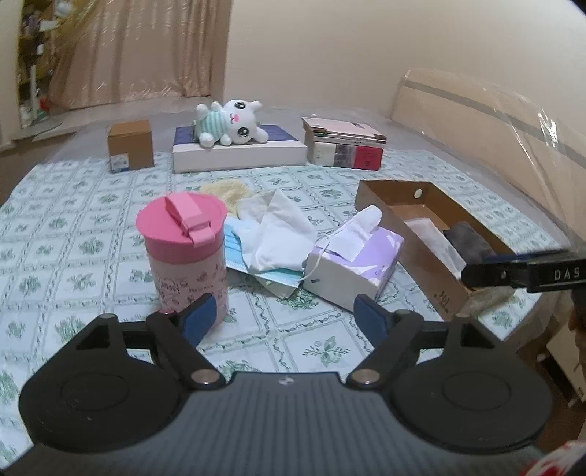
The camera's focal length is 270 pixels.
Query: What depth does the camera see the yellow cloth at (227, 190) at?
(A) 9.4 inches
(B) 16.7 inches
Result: (B) 16.7 inches
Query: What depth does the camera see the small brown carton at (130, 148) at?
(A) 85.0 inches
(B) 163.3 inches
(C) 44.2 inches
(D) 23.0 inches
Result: (D) 23.0 inches
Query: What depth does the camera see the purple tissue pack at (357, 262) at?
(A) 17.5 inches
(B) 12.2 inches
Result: (B) 12.2 inches
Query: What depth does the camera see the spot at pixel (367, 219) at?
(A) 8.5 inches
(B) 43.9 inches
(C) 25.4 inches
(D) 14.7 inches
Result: (D) 14.7 inches
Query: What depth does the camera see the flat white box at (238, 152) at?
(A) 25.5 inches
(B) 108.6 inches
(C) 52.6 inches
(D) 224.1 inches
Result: (A) 25.5 inches
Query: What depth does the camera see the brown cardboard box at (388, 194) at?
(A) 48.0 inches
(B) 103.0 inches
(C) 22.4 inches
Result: (C) 22.4 inches
